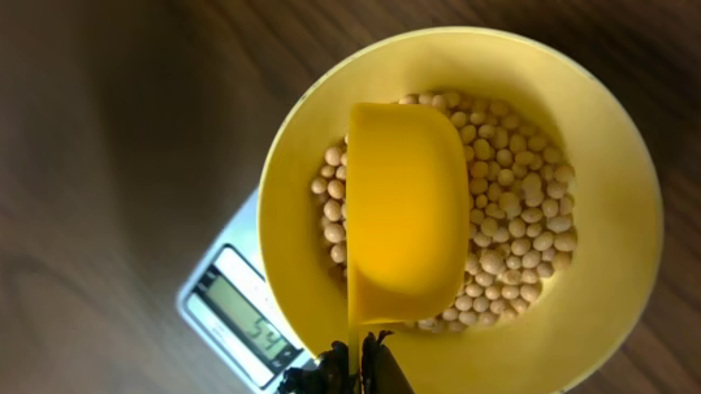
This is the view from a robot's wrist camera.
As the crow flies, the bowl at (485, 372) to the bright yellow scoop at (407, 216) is 8 cm.
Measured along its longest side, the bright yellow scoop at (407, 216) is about 5 cm.
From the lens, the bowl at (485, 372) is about 14 cm away.
